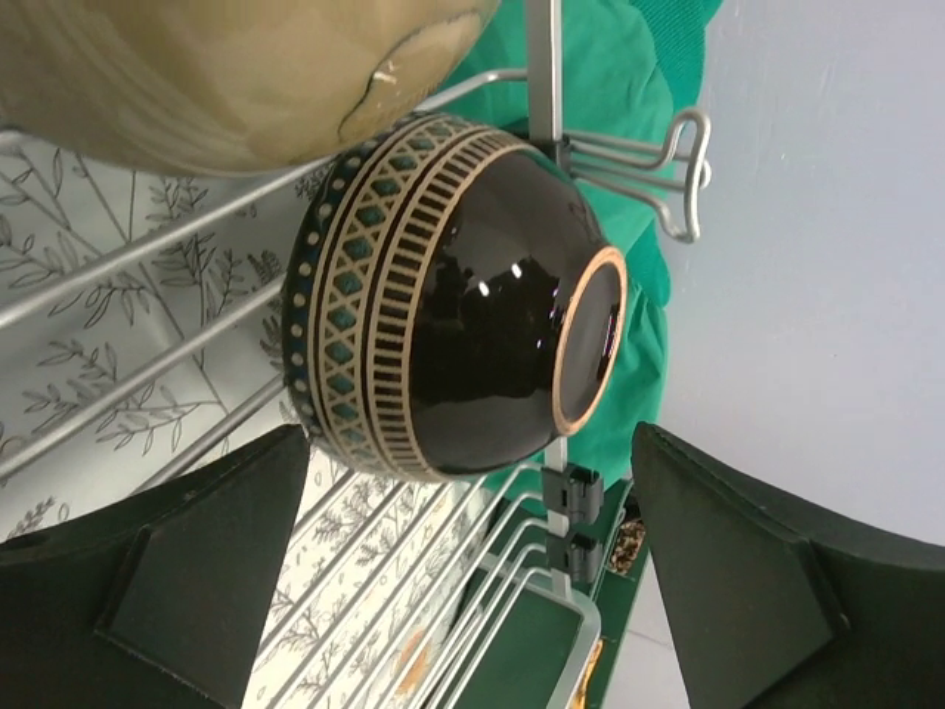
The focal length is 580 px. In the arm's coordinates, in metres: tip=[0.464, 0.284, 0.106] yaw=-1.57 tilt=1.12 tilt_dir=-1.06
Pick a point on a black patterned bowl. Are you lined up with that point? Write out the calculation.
Black patterned bowl: pixel (454, 306)
Spot straight below the gripper: (467, 435)
Gap right in the image ≈ -0.008 m
Gap up in the image ≈ 0.037 m
Image right, in the arm's axes = (cos(yaw), sin(yaw)) = (cos(-1.57), sin(-1.57)) = (0.001, -1.000)
Image up, in the arm's axes = (-sin(yaw), cos(yaw)) = (1.000, 0.001)
Move = gap right · image right + gap up · image up = -0.008 · (0.001, -1.000) + 0.037 · (1.000, 0.001) = (0.037, 0.008) m
Target = tip + move = (0.464, 0.284) + (0.037, 0.008) = (0.501, 0.292) m
Length of the move = √(0.037² + 0.008²) = 0.038 m
Lined up (within 0.02 m)? 0.038 ≥ 0.02, so no
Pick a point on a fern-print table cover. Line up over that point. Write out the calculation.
Fern-print table cover: pixel (70, 207)
Spot straight below the gripper: (467, 435)
Gap right in the image ≈ -0.039 m
Gap up in the image ≈ 0.057 m
Image right, in the arm's axes = (cos(yaw), sin(yaw)) = (cos(-1.57), sin(-1.57)) = (0.001, -1.000)
Image up, in the arm's axes = (-sin(yaw), cos(yaw)) = (1.000, 0.001)
Move = gap right · image right + gap up · image up = -0.039 · (0.001, -1.000) + 0.057 · (1.000, 0.001) = (0.057, 0.039) m
Target = tip + move = (0.464, 0.284) + (0.057, 0.039) = (0.521, 0.323) m
Length of the move = √(0.057² + 0.039²) = 0.069 m
Lined up before the move (within 0.02 m)? 0.069 ≥ 0.02, so no
